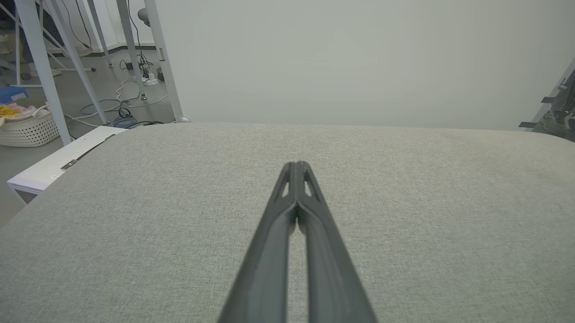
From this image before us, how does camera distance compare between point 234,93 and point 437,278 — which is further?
point 234,93

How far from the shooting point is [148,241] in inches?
9.05

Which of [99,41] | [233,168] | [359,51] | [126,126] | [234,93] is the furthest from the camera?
[99,41]

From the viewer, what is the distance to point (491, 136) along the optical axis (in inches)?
17.80

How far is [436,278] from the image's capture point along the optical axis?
20.4 cm

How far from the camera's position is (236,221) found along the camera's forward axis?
0.250m

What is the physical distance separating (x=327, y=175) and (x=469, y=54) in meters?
0.598

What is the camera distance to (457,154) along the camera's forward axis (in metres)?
0.373

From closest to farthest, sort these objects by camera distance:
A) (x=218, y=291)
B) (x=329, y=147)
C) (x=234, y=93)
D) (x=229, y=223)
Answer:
(x=218, y=291), (x=229, y=223), (x=329, y=147), (x=234, y=93)

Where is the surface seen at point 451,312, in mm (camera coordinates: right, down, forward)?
(146, 141, 184)

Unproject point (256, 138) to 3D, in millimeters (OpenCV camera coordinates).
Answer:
(-54, -27, 400)

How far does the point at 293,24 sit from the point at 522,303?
0.630 meters

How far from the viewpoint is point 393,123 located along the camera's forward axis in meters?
0.713

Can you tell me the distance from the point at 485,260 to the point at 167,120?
1.380 metres

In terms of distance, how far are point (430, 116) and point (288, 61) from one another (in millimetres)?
484

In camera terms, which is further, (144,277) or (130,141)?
(130,141)

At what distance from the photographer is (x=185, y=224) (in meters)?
0.246

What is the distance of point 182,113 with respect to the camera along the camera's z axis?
2.360 ft

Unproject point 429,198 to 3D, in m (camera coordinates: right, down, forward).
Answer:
(0.187, 0.059, 0.282)

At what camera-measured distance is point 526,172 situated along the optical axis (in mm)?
338

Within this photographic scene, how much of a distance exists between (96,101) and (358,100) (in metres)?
1.322

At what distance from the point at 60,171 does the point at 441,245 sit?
89.5 centimetres

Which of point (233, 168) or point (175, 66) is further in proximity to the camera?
point (175, 66)
